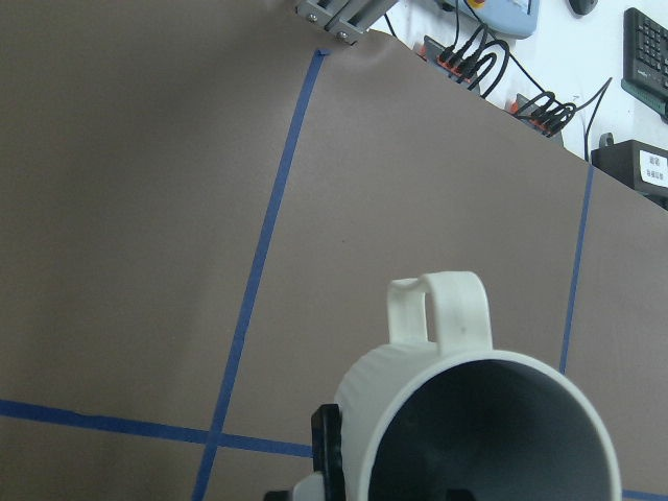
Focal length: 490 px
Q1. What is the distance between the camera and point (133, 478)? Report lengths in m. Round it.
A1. Around 0.35 metres.

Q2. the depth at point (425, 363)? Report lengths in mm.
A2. Around 158 millimetres.

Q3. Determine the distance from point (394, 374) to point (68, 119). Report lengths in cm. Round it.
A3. Around 31 centimetres.

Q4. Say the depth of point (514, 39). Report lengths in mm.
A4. Around 738 millimetres.

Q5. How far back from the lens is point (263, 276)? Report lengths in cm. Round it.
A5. Around 41 centimetres.

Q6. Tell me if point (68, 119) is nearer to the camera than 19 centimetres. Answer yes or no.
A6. No.

